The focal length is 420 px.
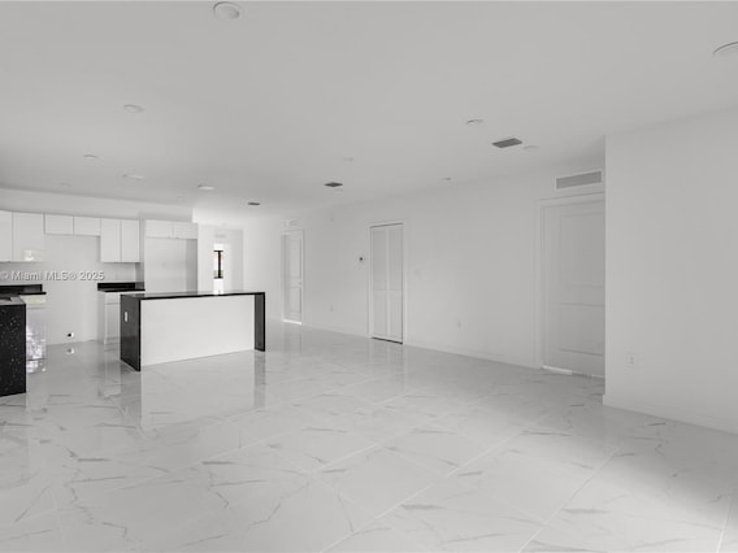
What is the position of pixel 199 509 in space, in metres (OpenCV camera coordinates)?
(-0.92, 1.26, 2.23)

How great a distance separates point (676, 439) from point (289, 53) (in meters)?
4.00

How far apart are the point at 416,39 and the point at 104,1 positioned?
5.28 ft

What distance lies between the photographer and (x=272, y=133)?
13.0ft

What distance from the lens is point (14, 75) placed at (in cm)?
270

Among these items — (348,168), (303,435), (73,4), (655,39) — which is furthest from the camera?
(348,168)

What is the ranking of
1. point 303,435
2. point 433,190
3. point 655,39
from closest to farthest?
point 655,39 < point 303,435 < point 433,190

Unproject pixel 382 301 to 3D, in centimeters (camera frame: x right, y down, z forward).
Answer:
(24, 47, 778)

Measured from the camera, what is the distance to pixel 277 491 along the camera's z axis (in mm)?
2425

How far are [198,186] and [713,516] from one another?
263 inches

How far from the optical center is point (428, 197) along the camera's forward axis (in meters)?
6.88

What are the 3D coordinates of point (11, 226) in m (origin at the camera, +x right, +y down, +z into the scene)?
(-5.52, -0.77, 6.24)

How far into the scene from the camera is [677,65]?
2.78 m

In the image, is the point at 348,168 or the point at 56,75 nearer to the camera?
the point at 56,75

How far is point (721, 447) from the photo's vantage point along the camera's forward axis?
324 cm

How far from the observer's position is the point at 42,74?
2698mm

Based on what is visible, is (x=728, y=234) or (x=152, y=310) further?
(x=152, y=310)

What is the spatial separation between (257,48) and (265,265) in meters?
8.37

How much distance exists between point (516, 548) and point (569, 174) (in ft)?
14.6

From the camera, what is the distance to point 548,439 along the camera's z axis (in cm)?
327

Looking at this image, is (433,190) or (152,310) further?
(433,190)

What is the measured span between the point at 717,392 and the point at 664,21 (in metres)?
2.99

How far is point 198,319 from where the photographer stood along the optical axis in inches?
235
